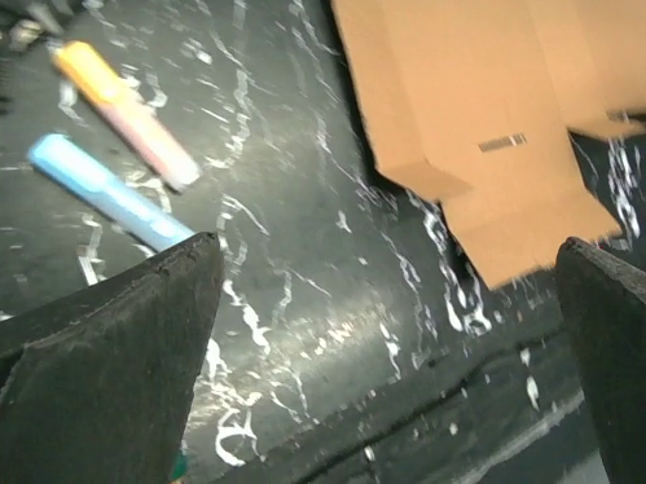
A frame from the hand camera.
Is the orange-pink marker seen at x=122, y=110 to be moved right or left in the image to line up with the gripper, which stays still?
(A) left
(B) right
Answer: (B) right
Would moving the blue marker seen at x=109, y=193 left or right bring it to the horizontal centre of the image?
(A) right
(B) left
Answer: (A) right
As seen in the frame, should the blue marker seen at x=109, y=193 be carried up or down to reach the orange-pink marker seen at x=122, y=110?
(A) down
(B) up
Answer: (B) up
